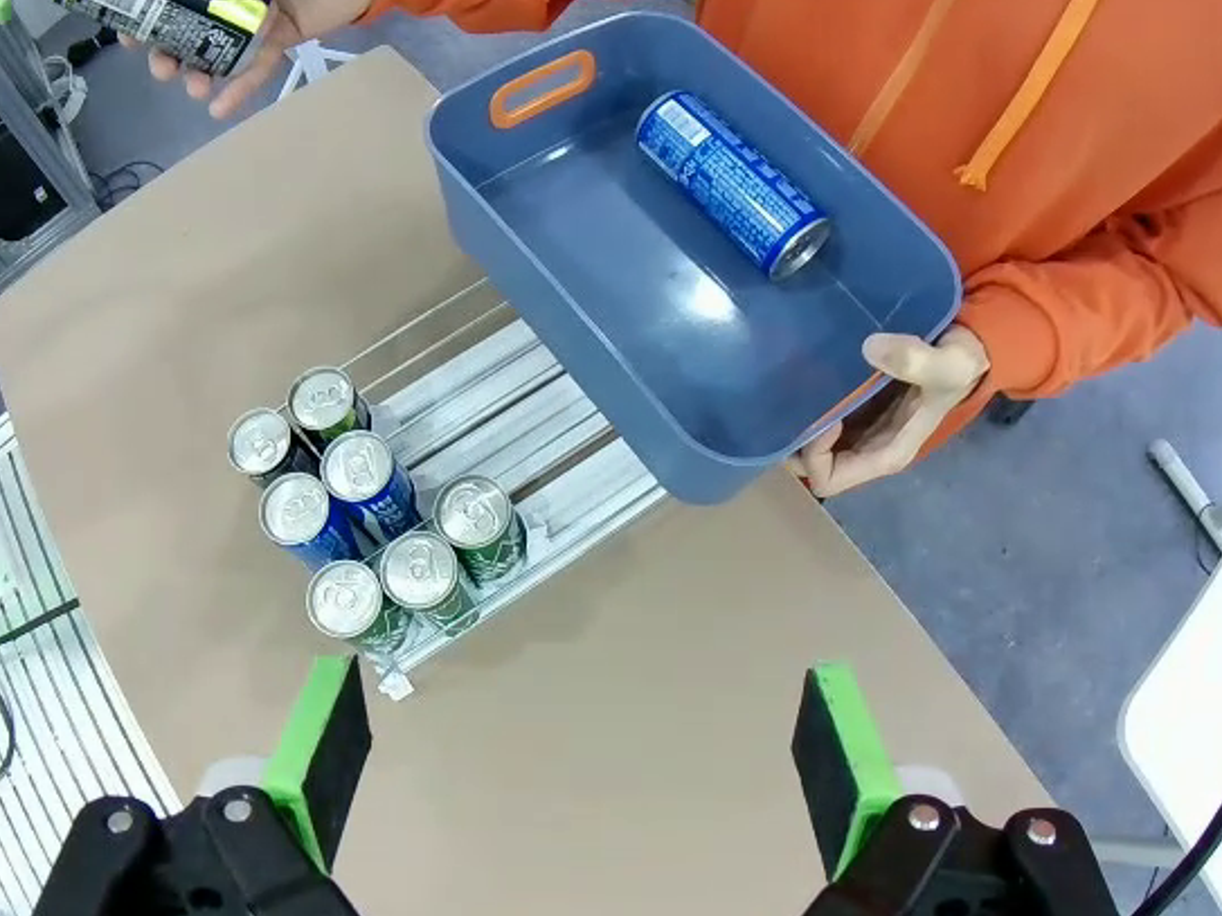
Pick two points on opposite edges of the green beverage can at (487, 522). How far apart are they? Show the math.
Real size: about 4.8 cm
Opposite edges: (452, 546), (512, 507)
Apparent size = sqrt((512 - 452)^2 + (546 - 507)^2) = 72 px
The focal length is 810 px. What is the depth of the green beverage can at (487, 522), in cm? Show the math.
Depth = focal length * real size / apparent size = 810 * 4.8 / 72 = 54.0 cm
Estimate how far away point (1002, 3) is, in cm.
35.7
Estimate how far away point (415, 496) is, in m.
0.623
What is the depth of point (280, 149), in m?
0.831
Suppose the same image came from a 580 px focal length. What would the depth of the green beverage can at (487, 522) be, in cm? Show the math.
Depth = focal length * real size / apparent size = 580 * 4.8 / 72 = 38.7 cm
